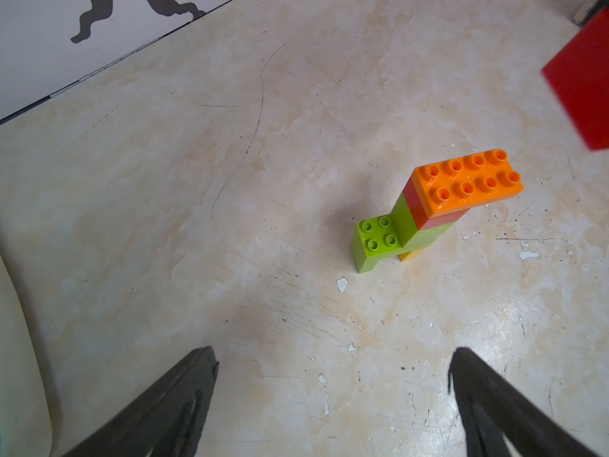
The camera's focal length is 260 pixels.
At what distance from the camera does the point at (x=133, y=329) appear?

About 25.9 cm.

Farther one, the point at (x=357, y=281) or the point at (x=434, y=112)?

The point at (x=434, y=112).

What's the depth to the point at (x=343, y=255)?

About 26.9 cm.

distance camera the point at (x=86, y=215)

About 30.5 cm.

